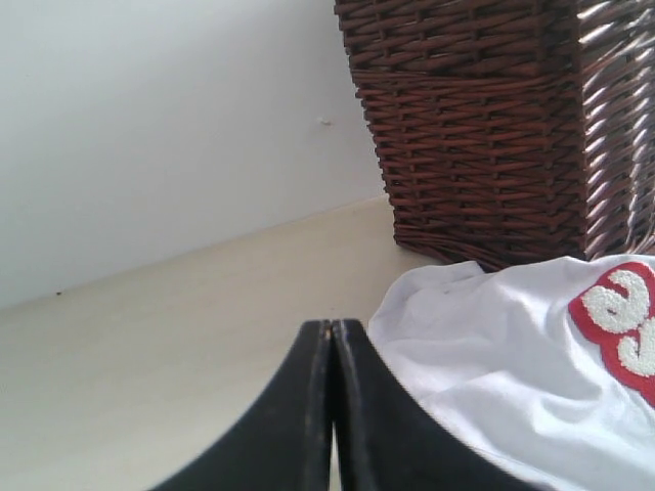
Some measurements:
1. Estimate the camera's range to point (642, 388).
Estimated at 12.1 inches.
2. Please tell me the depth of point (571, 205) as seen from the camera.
Looks like 14.9 inches.
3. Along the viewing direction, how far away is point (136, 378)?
The depth is 18.8 inches.
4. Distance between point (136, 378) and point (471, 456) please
It comes to 18.5 inches.
